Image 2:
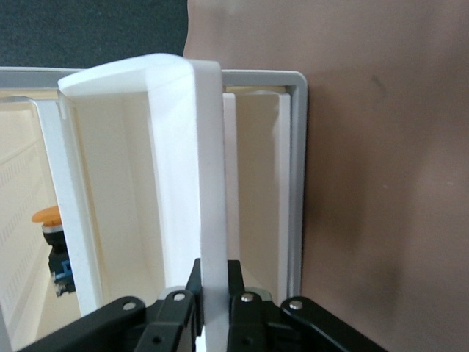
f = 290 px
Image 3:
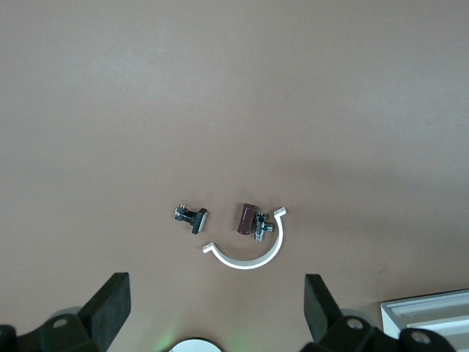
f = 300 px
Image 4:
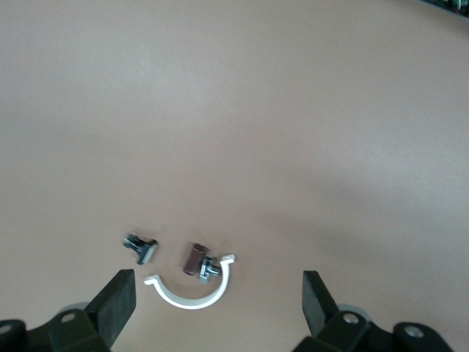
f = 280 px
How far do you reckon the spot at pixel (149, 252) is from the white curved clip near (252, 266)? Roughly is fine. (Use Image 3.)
around 23 cm
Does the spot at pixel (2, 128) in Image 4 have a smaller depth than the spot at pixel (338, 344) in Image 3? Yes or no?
no
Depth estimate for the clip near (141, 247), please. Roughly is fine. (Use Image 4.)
around 59 cm
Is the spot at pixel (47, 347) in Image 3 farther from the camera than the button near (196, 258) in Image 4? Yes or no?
no
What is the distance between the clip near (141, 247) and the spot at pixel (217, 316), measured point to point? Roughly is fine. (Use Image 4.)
around 23 cm
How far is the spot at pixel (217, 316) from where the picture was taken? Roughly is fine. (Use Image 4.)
around 63 cm
